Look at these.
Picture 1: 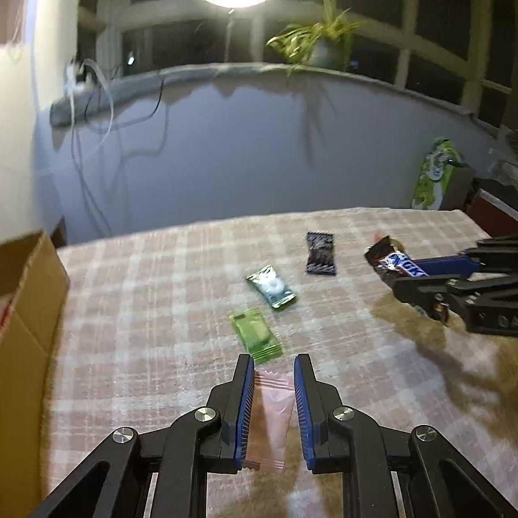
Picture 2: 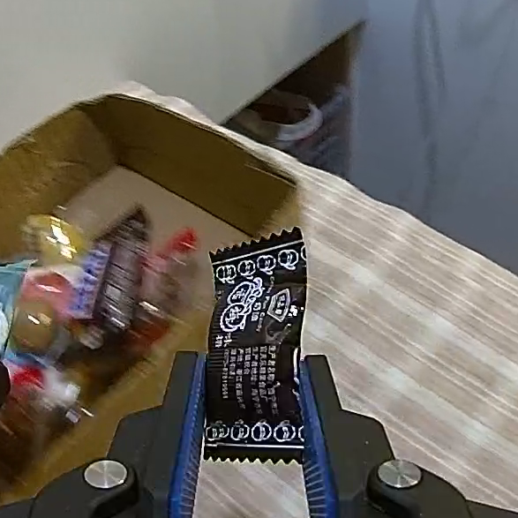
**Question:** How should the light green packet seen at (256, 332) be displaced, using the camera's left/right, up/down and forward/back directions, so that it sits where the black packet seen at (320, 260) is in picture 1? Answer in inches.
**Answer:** 2.2 inches right / 2.3 inches up / 2.1 inches forward

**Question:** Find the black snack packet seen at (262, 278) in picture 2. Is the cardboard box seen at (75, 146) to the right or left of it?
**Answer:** Left

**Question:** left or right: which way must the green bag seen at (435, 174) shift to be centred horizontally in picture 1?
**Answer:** Left

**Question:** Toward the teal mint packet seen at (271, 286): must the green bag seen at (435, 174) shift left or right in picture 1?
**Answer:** Left

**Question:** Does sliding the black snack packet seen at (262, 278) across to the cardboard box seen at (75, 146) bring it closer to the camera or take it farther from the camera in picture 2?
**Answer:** Farther

